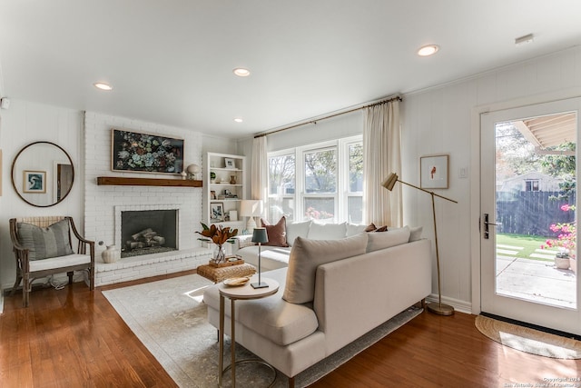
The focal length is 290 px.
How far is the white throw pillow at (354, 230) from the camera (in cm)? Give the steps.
Endpoints: (346, 226), (366, 226)
True span ≈ 27.1 cm
Apparent span = 366 - 346 = 20 px
Depth = focal length × true span / apparent span = 290 × 27.1 / 20 = 392.9 cm
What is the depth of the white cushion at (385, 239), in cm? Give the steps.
Endpoints: (367, 242), (410, 235)
True span ≈ 40.1 cm
Apparent span = √((410 - 367)² + (242 - 235)²) = 44 px
Depth = focal length × true span / apparent span = 290 × 40.1 / 44 = 264.3 cm
